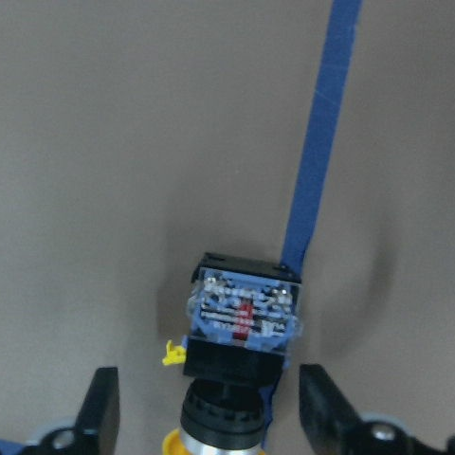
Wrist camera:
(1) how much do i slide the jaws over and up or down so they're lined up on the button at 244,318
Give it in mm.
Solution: right by 11, up by 30
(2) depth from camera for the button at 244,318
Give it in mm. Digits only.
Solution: 146
